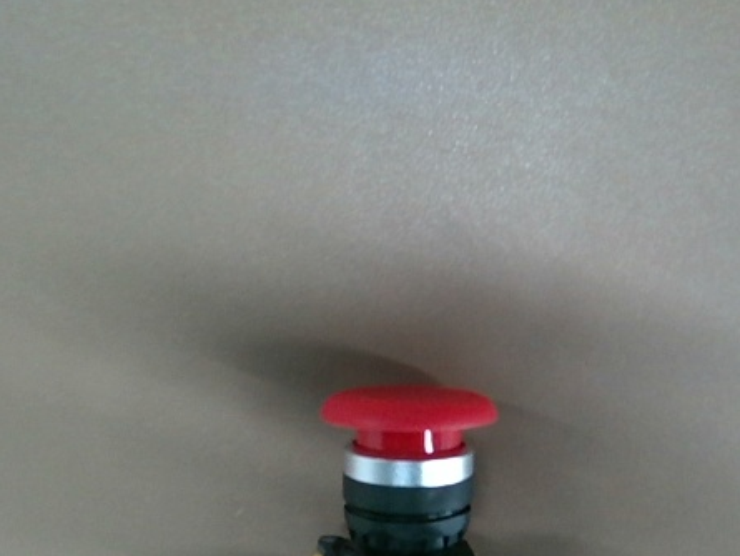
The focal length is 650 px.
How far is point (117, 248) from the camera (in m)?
0.16
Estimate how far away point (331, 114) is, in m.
0.15
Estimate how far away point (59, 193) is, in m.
0.15
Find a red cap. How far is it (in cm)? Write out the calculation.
Location: (401, 420)
Edge pixels: (330, 422), (489, 422)
Span in pixels = 489 - 330 = 159 px
Physical span ≈ 3.4 cm
Depth = focal length · physical span / span in pixels = 650 · 3.4 / 159 = 13.9 cm
